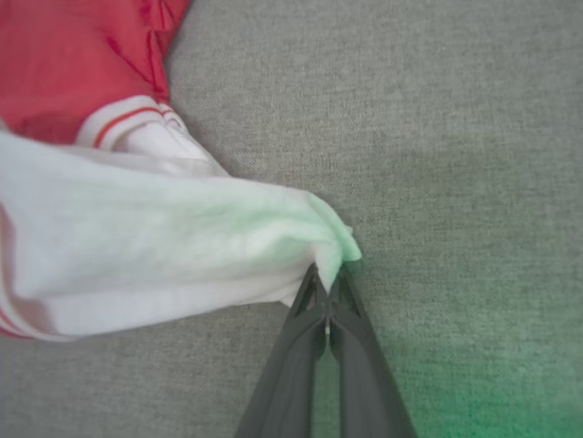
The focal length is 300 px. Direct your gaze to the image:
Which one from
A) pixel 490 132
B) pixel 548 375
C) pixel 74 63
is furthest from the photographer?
pixel 74 63

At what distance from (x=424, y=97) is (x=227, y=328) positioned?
0.102m

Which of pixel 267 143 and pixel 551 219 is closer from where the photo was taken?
pixel 551 219

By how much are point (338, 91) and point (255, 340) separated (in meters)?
0.091

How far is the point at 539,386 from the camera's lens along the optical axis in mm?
68

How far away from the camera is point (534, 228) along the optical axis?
3.10 inches

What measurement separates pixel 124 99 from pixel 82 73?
23mm

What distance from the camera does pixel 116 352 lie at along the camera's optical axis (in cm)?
10.5

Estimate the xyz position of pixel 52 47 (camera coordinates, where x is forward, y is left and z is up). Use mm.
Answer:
(122, 93, 67)

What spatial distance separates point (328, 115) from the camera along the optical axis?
10.8 cm

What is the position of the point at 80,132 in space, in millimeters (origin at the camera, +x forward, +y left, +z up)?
(111, 74, 30)

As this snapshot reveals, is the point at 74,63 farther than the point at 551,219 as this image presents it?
Yes

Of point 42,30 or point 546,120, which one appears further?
point 42,30

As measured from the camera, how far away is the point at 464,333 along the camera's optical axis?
0.077 m

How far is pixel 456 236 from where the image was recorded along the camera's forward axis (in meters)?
0.084

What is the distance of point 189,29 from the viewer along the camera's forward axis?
14.4cm

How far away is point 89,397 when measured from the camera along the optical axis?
10.4 centimetres

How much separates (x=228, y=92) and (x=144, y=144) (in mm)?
40

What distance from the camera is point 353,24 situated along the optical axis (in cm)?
11.9

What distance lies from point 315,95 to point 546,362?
109 millimetres

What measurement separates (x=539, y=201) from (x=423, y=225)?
0.035 m

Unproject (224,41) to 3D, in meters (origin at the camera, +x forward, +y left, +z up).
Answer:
(0.134, 0.030, 0.078)

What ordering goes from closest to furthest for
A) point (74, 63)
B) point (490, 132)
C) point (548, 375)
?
1. point (548, 375)
2. point (490, 132)
3. point (74, 63)
